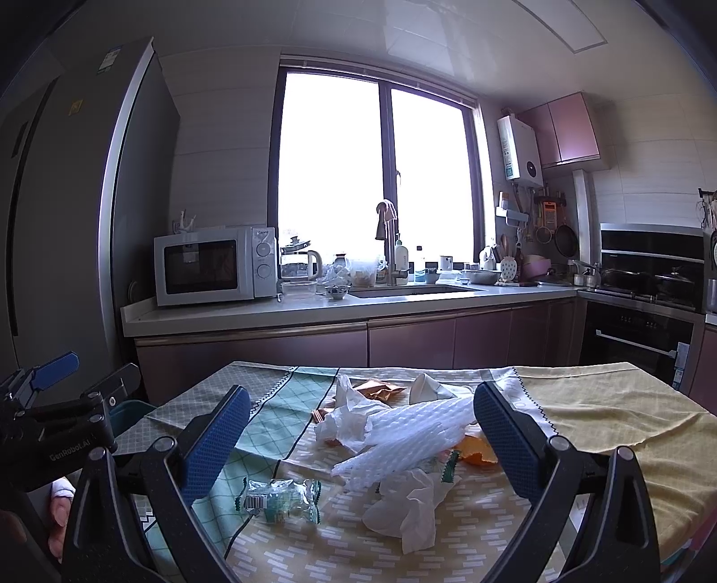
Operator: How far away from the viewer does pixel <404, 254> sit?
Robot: The camera is 1.42 meters from pixel <404, 254>.
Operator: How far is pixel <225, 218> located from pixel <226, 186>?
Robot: About 0.16 meters, straight-line.
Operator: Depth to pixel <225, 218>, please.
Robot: About 1.14 meters from the camera.
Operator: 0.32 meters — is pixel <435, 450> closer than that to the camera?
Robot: Yes
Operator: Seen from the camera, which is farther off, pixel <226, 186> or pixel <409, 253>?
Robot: Pixel <409, 253> is the more distant one.
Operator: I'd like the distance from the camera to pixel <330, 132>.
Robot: Depth: 1.35 meters.
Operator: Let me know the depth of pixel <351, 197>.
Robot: Somewhere near 1.46 meters.
